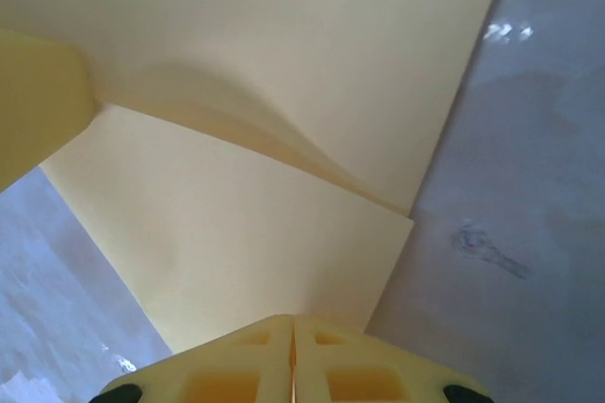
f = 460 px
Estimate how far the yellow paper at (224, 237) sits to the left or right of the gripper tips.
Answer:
1.6 centimeters to the left.
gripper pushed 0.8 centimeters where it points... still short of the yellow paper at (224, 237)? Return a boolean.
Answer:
True
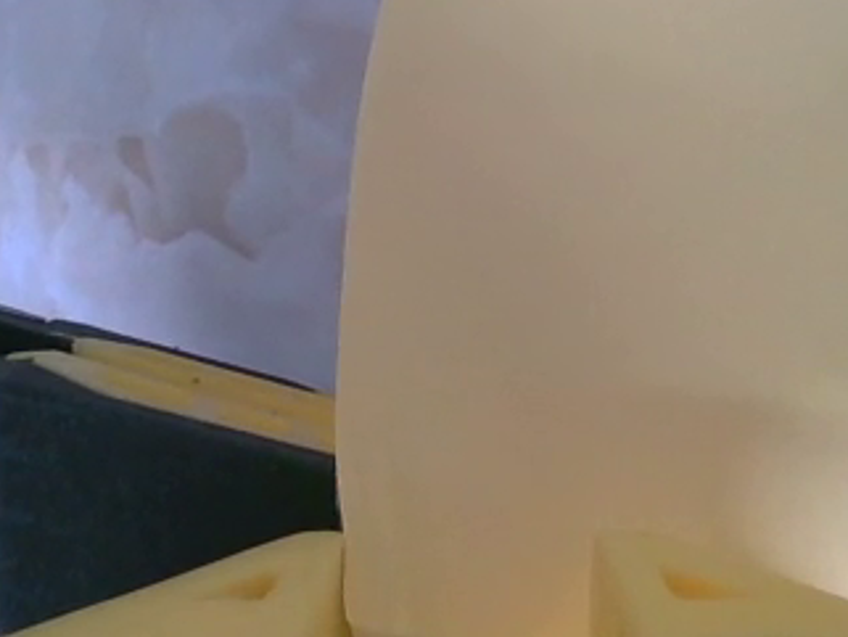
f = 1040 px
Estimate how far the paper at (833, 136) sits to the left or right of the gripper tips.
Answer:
4.0 centimeters to the right.
